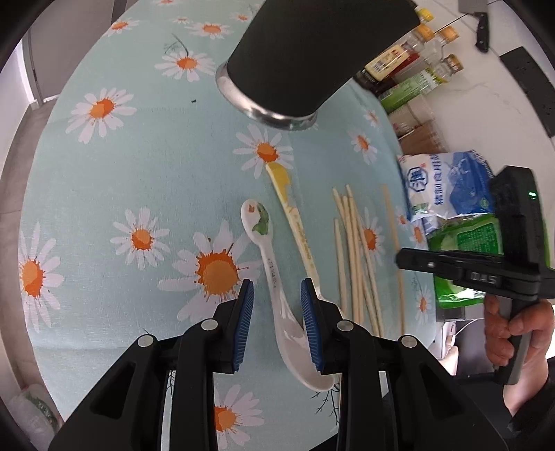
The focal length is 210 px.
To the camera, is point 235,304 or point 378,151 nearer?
point 235,304

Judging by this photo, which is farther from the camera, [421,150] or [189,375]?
[421,150]

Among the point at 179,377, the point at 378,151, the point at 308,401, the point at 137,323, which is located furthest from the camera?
the point at 378,151

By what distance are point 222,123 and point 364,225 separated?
0.166 m

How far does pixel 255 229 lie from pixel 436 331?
366 mm

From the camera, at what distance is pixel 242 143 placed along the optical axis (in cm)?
15.9

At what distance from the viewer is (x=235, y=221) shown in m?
0.143

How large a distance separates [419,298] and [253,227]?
0.260 metres

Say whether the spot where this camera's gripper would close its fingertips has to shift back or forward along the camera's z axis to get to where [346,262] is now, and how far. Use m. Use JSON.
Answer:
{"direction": "forward", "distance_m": 0.053}

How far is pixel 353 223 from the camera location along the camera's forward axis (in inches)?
7.54

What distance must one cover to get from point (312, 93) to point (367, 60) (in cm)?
5.8

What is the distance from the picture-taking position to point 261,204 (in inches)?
5.94

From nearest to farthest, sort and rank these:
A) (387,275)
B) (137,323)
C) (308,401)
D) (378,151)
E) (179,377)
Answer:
(179,377), (137,323), (308,401), (387,275), (378,151)

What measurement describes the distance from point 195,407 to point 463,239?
37.5 cm

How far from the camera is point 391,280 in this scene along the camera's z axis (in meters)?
0.216

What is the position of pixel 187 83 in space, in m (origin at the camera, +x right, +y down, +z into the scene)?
(-0.082, -0.133, 0.145)

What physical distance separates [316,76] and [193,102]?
4.01 inches

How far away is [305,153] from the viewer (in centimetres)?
19.1

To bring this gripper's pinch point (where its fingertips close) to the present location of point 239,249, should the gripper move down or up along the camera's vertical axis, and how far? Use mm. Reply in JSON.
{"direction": "up", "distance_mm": 23}

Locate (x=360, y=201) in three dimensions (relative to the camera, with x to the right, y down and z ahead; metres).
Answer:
(0.087, -0.033, 0.216)

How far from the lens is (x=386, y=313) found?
20.0cm

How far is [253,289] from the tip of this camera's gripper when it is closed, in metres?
0.016

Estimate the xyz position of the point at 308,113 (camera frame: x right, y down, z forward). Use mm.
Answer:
(30, -119, 191)

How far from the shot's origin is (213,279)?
4.97 inches

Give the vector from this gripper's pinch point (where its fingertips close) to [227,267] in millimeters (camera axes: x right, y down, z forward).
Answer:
(-32, -12, 2)

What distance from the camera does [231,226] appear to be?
14.0 centimetres

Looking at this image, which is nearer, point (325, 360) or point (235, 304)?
point (325, 360)
